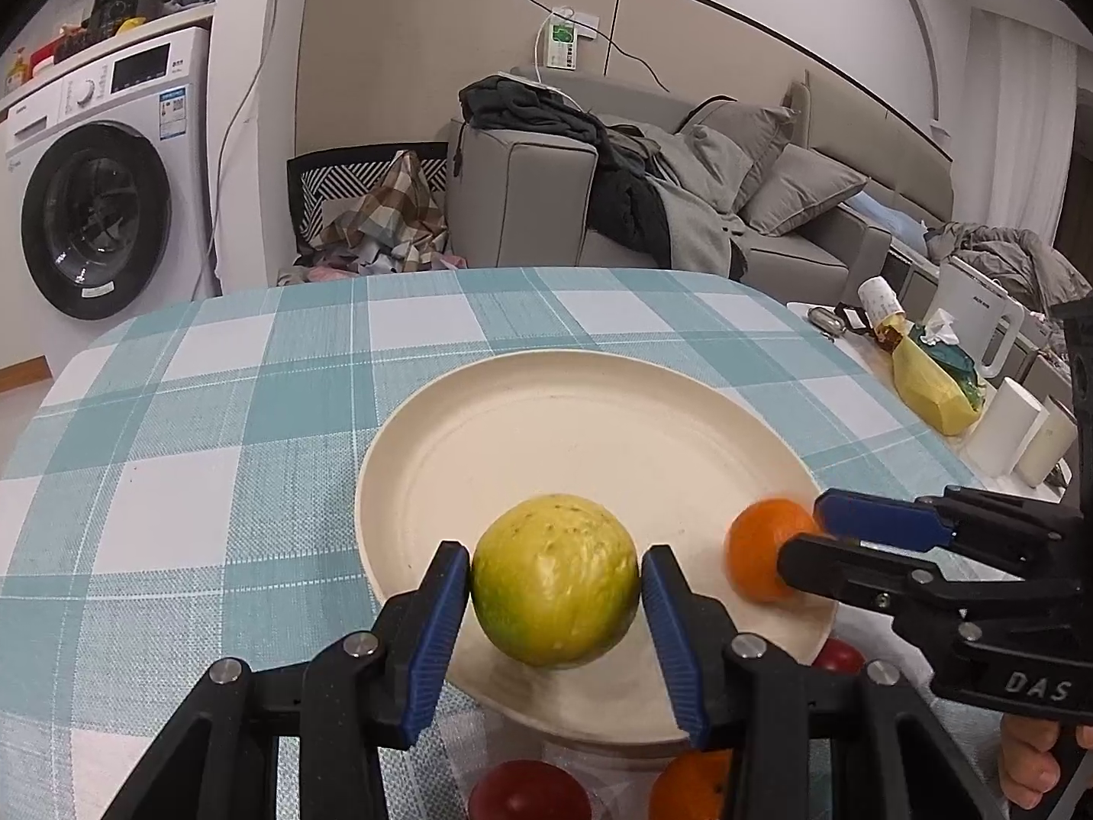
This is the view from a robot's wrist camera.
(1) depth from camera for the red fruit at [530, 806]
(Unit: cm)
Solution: 8.5
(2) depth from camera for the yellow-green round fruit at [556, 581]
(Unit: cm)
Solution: 10.3
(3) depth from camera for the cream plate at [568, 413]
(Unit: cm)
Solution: 24.2
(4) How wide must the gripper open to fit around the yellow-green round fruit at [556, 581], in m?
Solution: 0.042
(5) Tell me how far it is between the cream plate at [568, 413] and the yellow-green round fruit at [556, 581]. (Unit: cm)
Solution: 14.6
